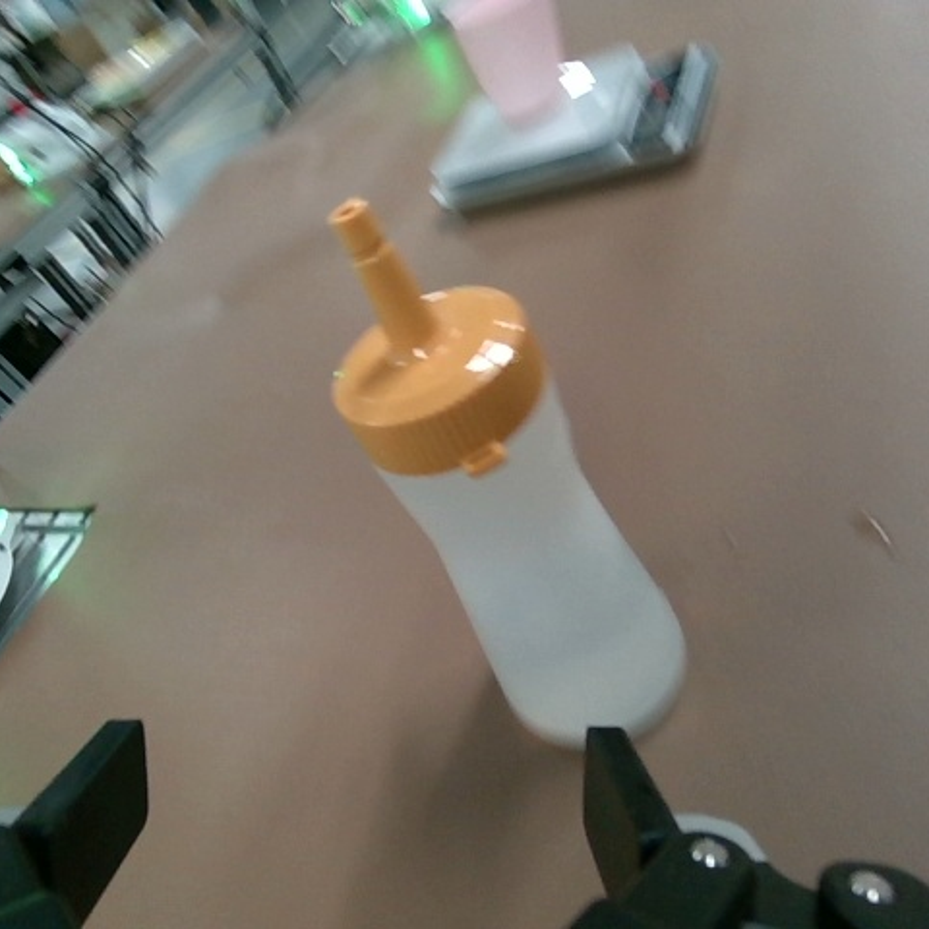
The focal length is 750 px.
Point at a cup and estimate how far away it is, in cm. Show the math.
Pixel: (508, 37)
Edge pixels: (471, 65), (561, 58)
Apparent size = sqrt((561 - 471)^2 + (65 - 58)^2) = 90 px
Physical size ≈ 6.8 cm
Depth = focal length * physical size / apparent size = 750 * 6.8 / 90 = 56.7 cm
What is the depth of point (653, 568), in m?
0.304
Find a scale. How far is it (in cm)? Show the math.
Pixel: (633, 115)
Edge pixels: (442, 152), (710, 90)
Apparent size = sqrt((710 - 442)^2 + (152 - 90)^2) = 275 px
Physical size ≈ 20.1 cm
Depth = focal length * physical size / apparent size = 750 * 20.1 / 275 = 54.8 cm
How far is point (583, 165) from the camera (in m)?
0.519
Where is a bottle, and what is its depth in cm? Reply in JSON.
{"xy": [444, 391], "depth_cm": 16.3}
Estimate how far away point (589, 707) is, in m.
0.231
